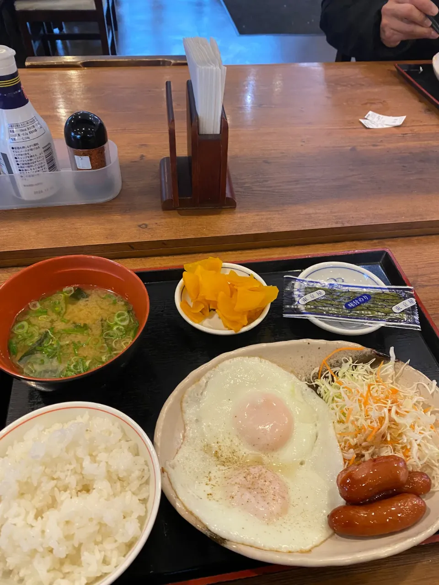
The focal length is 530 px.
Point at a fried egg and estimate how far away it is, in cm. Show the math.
Pixel: (257, 457)
Edges: (222, 363), (292, 550)
Size in the image = sqrt((292 - 222)**2 + (550 - 363)**2) = 200 px
True size ~ 16.3 cm
Distance = focal length * true size / size in the image = 530 * 16.3 / 200 = 43.2 cm
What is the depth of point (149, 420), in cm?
44.3
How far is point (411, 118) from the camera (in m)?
0.769
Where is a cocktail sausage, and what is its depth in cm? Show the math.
Pixel: (378, 516)
Edges: (329, 524), (426, 507)
Size in the image = sqrt((426 - 329)**2 + (524 - 507)**2) = 98 px
True size ~ 7.0 cm
Distance = focal length * true size / size in the image = 530 * 7.0 / 98 = 37.9 cm
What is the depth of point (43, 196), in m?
0.584
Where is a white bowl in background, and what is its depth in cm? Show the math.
Pixel: (213, 318)
Edges: (181, 315), (265, 285)
Size in the image = sqrt((265 - 181)**2 + (315 - 285)**2) = 89 px
True size ~ 8.4 cm
Distance = focal length * true size / size in the image = 530 * 8.4 / 89 = 50.0 cm
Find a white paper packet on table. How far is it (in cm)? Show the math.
Pixel: (382, 120)
Edges: (360, 120), (403, 121)
Size in the image = sqrt((403 - 360)**2 + (121 - 120)**2) = 43 px
True size ~ 6.2 cm
Distance = focal length * true size / size in the image = 530 * 6.2 / 43 = 76.4 cm
